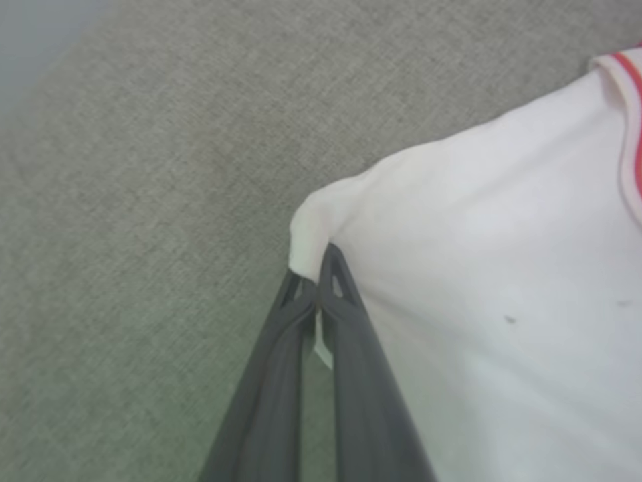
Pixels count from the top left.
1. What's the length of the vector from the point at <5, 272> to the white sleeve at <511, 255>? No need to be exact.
17 cm
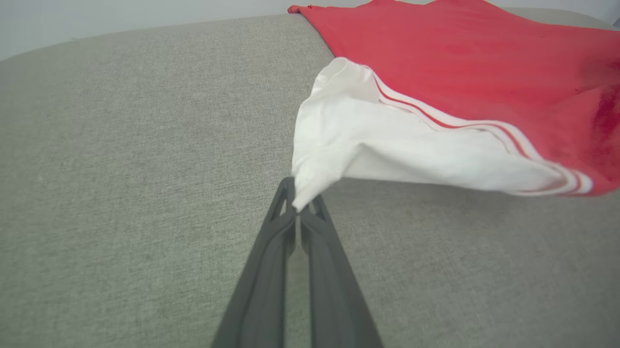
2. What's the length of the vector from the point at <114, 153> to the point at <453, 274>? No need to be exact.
23 cm
